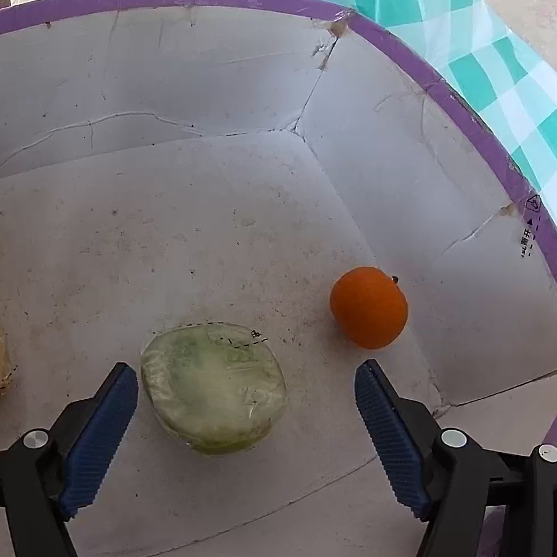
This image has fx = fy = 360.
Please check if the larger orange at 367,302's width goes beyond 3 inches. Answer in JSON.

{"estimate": false}

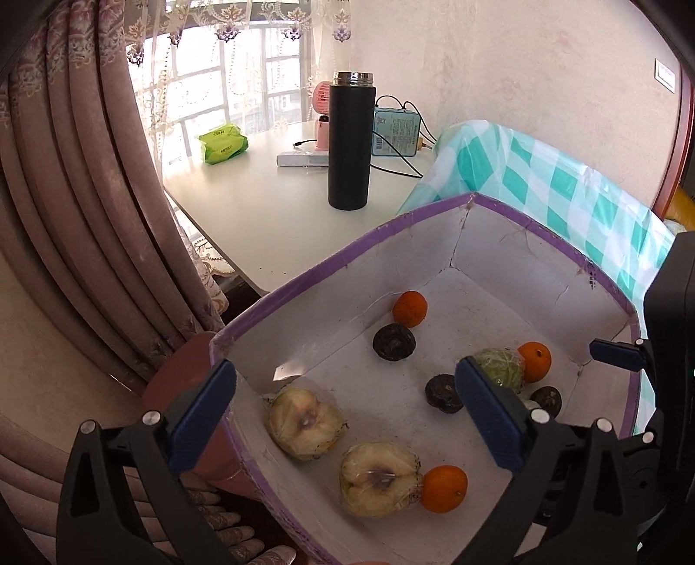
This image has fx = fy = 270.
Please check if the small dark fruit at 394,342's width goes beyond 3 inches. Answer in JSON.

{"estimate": false}

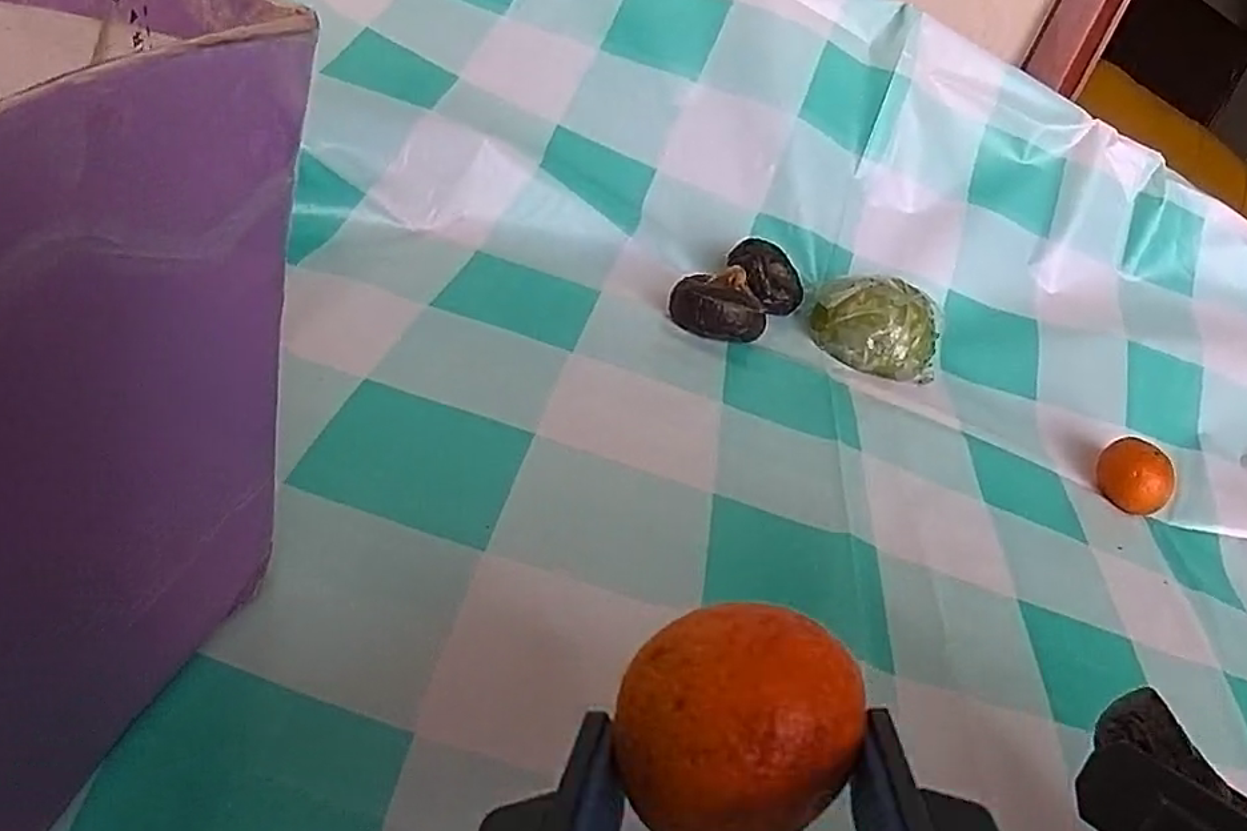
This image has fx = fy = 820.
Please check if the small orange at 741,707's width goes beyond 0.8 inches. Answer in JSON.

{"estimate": true}

